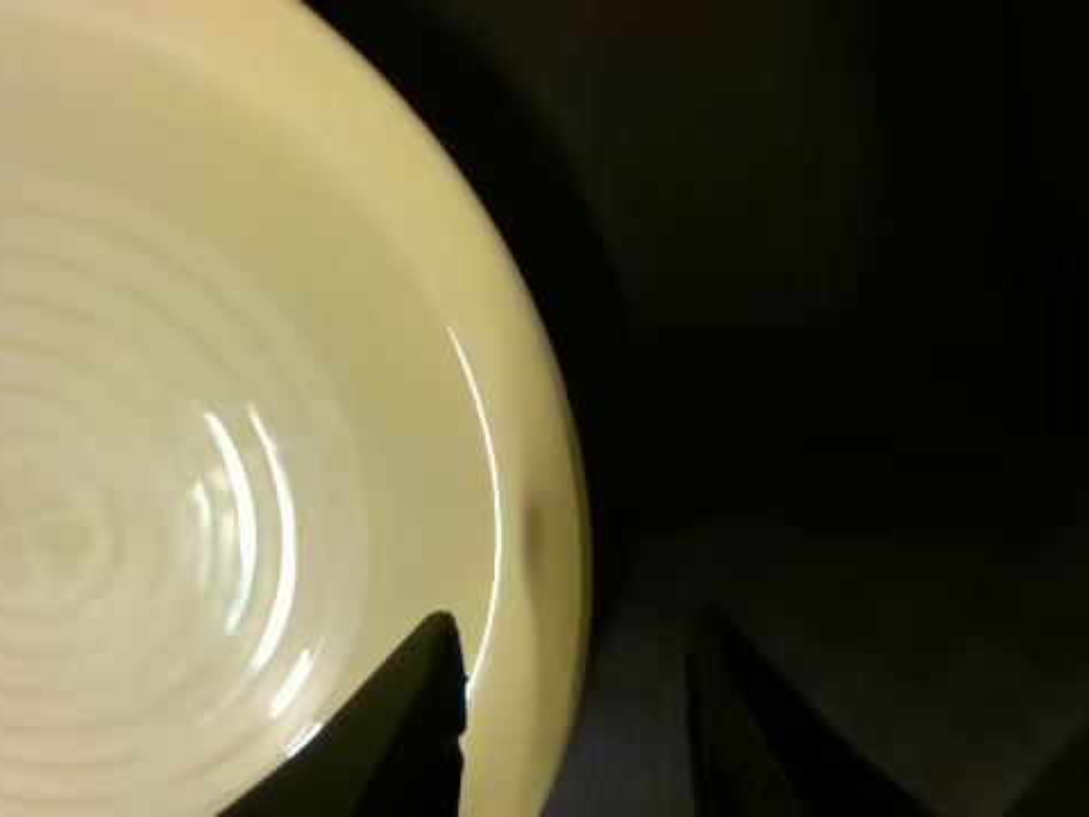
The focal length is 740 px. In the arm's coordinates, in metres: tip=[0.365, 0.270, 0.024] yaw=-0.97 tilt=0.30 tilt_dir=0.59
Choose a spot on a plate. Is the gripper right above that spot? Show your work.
Plate: pixel (212, 450)
Where the gripper would land: (559, 599)
Offset right in the image ~ -0.055 m
Offset up in the image ~ 0.024 m
Image right, in the arm's axes = (cos(yaw), sin(yaw)) = (cos(-0.97), sin(-0.97)) = (0.565, -0.825)
Image up, in the arm's axes = (-sin(yaw), cos(yaw)) = (0.825, 0.565)
Move = offset right * image right + offset up * image up = -0.055 * (0.565, -0.825) + 0.024 * (0.825, 0.565) = (-0.011, 0.059) m
New position = tip + move = (0.365, 0.270) + (-0.011, 0.059) = (0.354, 0.329) m
Distance to move = sqrt((-0.011)**2 + 0.059**2) = 0.060 m
Lined up (within 0.02 m)? 0.060 >= 0.02, so no
